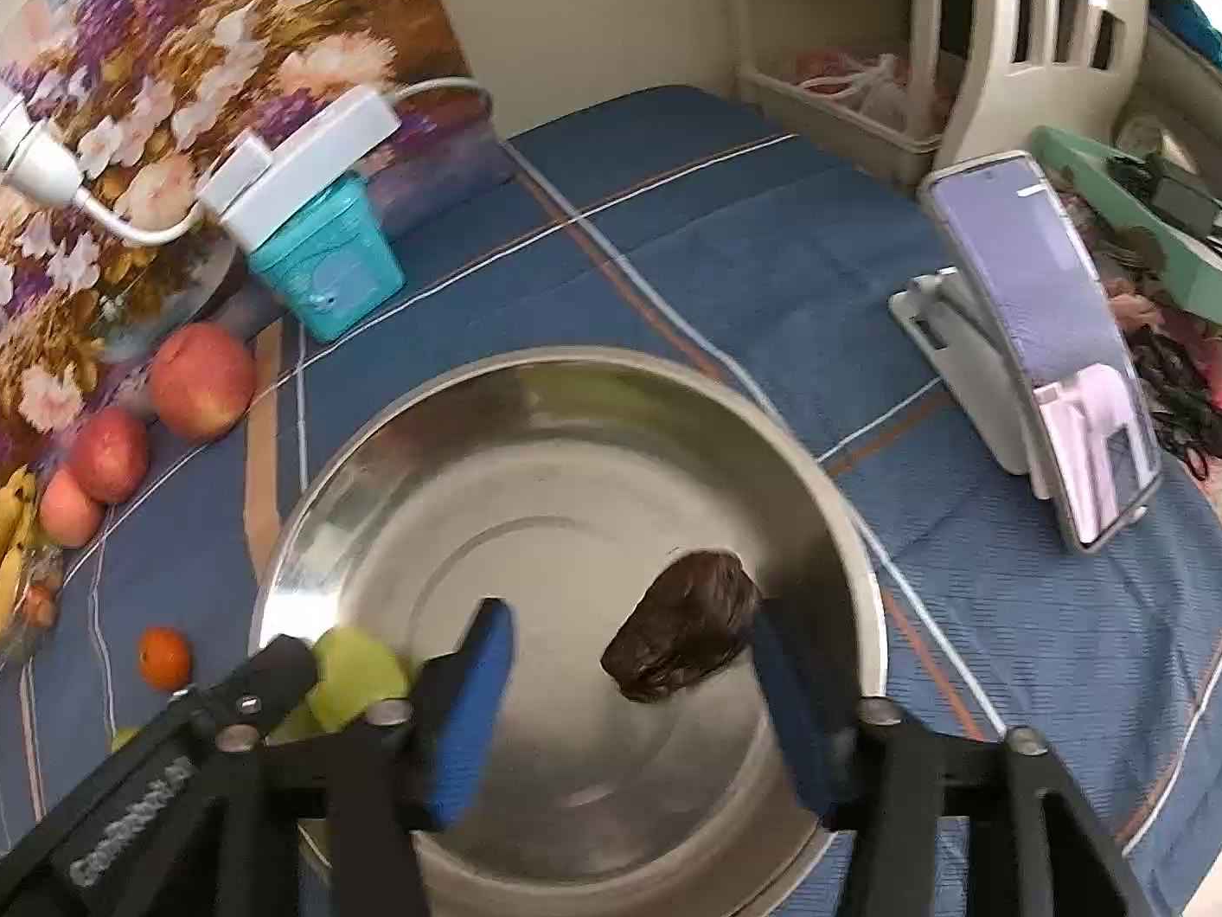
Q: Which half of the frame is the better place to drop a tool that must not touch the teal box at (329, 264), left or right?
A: right
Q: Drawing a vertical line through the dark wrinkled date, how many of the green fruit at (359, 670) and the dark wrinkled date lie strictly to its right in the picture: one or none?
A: none
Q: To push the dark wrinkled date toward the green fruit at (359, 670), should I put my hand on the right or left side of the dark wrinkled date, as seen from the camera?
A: right
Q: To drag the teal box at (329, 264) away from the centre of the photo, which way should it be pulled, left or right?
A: left
